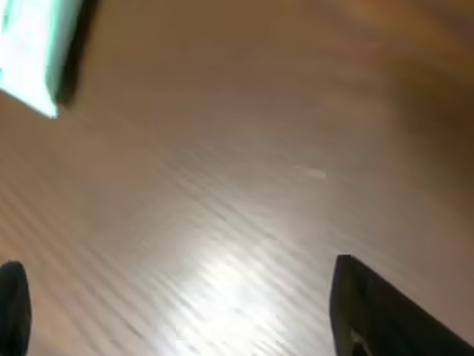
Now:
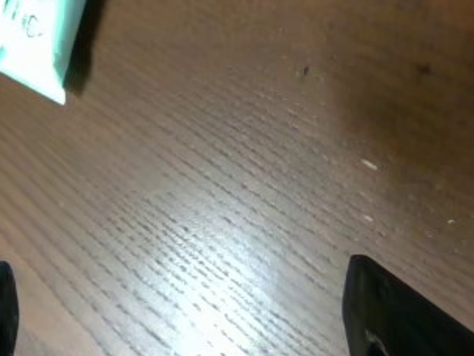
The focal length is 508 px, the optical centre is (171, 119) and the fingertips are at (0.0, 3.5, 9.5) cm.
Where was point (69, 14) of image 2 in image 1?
[58, 38]
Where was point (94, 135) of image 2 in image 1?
[84, 146]
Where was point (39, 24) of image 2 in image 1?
[32, 46]
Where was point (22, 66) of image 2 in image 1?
[18, 83]
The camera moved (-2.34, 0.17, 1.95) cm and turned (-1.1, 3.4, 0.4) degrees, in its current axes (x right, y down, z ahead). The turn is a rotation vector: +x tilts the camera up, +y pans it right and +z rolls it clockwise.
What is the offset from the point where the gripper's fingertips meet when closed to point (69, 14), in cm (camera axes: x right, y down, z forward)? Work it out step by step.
Same point in image 1: (58, 38)
Lens distortion: small
With the camera's turn undone = (58, 38) rotated by (1.1, -3.4, -0.4) degrees = (25, 28)
Parallax in x = 25 - 69 = -44 px
Pixels from centre = 25 - 171 = -146 px
Depth = (focal length × move right - pixels from centre × move ahead) / parallax = (508 × (-2.34) - (-146) × 1.95) / (-44) = (-1188.72 - (-284.7)) / (-44) = -904.02 / (-44) = 20.5 cm
Right of the camera = (x - centre x) × depth / focal length = (69 - 171) × 20.5 / 508 = -4.1 cm
Down from the camera = (y - centre y) × depth / focal length = (14 - 119) × 20.5 / 508 = -4.2 cm
Offset = (right, down, depth) - fingertips = (-4.1, -4.2, 20.5) - (0.0, 3.5, 9.5) = (-4.1, -7.7, 11.0) cm
Between the fingers? no
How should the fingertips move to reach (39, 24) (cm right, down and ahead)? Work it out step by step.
Same point in image 1: (32, 46)
Lens distortion: small
With the camera's turn undone = (32, 46) rotated by (1.1, -3.4, -0.4) degrees = (-2, 36)
Parallax in x = -2 - 39 = -41 px
Pixels from centre = -2 - 171 = -173 px
Depth = (focal length × move right - pixels from centre × move ahead) / parallax = (508 × (-2.34) - (-173) × 1.95) / (-41) = (-1188.72 - (-337.35)) / (-41) = -851.37 / (-41) = 20.8 cm
Right of the camera = (x - centre x) × depth / focal length = (39 - 171) × 20.8 / 508 = -5.4 cm
Down from the camera = (y - centre y) × depth / focal length = (24 - 119) × 20.8 / 508 = -3.9 cm
Offset = (right, down, depth) - fingertips = (-5.4, -3.9, 20.8) - (0.0, 3.5, 9.5) = (-5.4, -7.4, 11.3) cm
Between the fingers? no
